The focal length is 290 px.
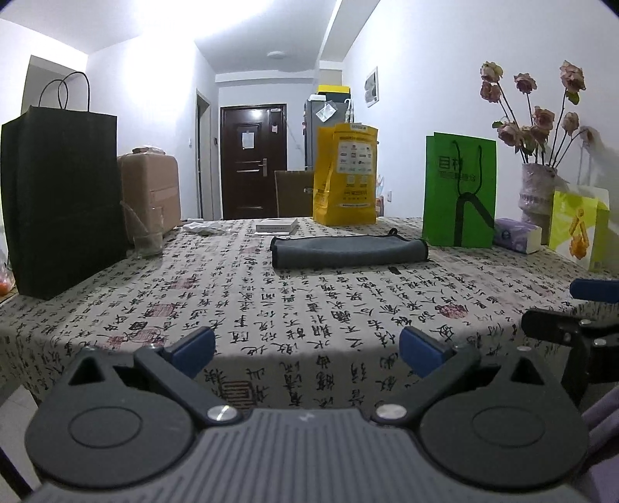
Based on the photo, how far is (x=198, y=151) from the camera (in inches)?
149.83

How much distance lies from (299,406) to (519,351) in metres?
0.246

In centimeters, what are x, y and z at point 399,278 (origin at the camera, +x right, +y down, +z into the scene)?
(14.7, 3.1, 45.3)

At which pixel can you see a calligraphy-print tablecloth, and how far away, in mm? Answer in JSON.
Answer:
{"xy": [293, 305], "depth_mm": 366}

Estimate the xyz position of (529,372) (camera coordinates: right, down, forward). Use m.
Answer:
(0.072, 0.037, 0.068)

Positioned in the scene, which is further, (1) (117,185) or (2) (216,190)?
(2) (216,190)

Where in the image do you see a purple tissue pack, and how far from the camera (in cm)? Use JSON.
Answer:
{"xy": [517, 235], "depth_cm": 58.8}

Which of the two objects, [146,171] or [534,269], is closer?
[534,269]

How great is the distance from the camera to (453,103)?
1222mm

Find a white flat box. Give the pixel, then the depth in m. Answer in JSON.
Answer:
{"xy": [277, 226], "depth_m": 0.774}

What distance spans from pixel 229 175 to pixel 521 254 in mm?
5003

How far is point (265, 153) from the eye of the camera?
15.948 feet

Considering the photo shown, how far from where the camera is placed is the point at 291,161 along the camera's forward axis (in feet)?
15.848

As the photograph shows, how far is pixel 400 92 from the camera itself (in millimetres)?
1828

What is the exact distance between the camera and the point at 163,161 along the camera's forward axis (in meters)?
0.710

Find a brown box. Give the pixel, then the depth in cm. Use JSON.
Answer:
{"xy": [153, 192], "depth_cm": 63.6}

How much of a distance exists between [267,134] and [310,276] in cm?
491.4

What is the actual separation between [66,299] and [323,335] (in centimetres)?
41.5

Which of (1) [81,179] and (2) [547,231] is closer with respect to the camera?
(1) [81,179]

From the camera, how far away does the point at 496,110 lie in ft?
3.016

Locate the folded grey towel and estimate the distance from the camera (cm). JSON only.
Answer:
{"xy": [349, 252], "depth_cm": 51.0}

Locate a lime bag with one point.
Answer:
[577, 228]

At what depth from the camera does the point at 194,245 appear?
66.4cm
